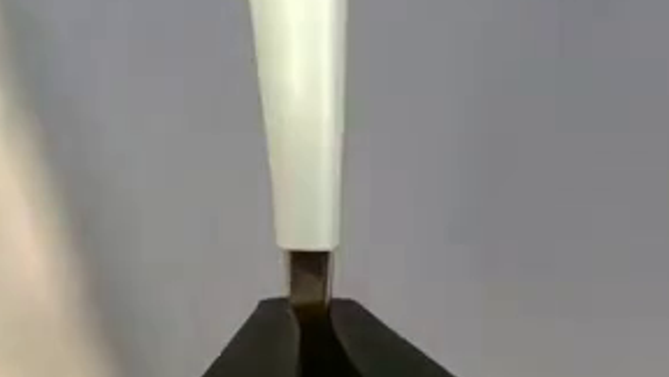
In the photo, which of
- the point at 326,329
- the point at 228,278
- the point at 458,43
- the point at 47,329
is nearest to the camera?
the point at 326,329

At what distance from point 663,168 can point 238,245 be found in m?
0.112

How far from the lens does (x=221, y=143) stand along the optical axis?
0.711 ft

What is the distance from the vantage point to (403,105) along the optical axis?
0.198 m

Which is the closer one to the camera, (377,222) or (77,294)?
(377,222)

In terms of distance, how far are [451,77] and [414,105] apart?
0.038ft

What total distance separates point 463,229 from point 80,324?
0.425 ft

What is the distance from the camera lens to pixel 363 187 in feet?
0.671

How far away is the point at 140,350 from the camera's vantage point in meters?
0.234

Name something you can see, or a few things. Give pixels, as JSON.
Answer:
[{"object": "light blue handle", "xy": [289, 31]}]

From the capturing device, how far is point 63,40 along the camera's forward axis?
0.231 meters

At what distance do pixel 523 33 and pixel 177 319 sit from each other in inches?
5.05

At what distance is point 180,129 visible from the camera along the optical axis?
22.1cm

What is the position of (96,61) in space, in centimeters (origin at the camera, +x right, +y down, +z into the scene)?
(-7.4, -3.9, 22.8)

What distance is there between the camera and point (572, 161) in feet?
0.612

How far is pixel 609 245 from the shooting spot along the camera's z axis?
186mm

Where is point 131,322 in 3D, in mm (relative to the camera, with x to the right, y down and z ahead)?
(-65, 43, 234)

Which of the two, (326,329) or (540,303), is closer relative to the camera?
(326,329)
